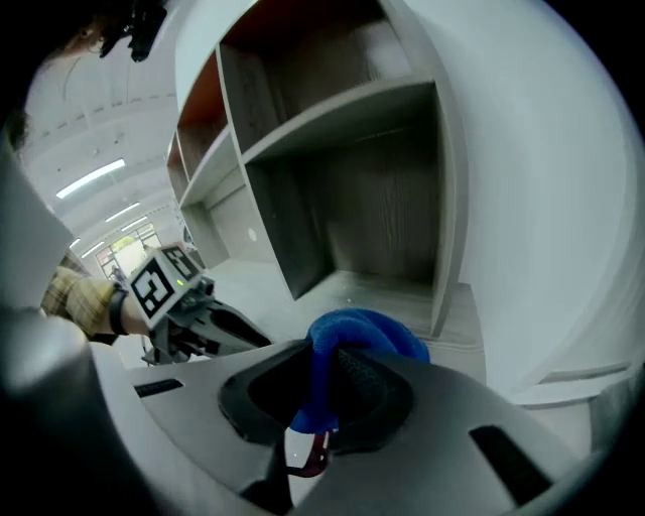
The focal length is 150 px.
**depth from camera for the spot at (304, 259)
Answer in millimetres. No need to be exact.**
~319 millimeters

**Estimate depth: the spot at (190, 210). Answer in millimetres. No need to be exact.**
~558 millimeters

**Tell me how far it is between the spot at (365, 275) and the spot at (371, 355). Answer in millimetres. No need to be exact.**
~261 millimeters

